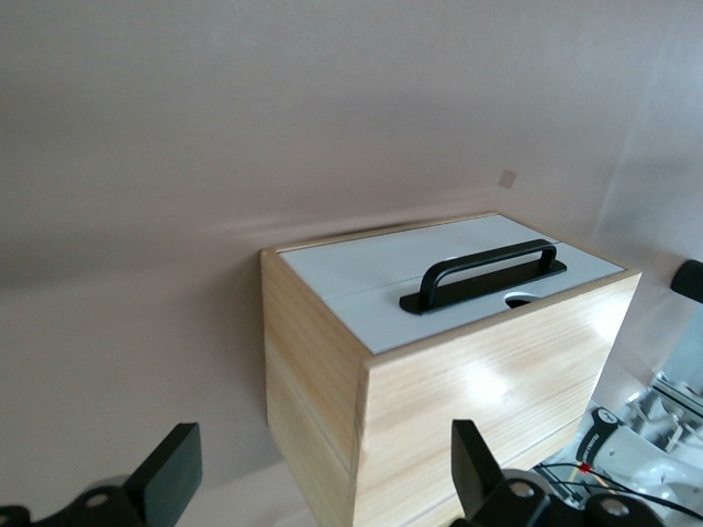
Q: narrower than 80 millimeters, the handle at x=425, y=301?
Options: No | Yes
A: Yes
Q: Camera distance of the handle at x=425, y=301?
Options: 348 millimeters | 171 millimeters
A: 348 millimeters
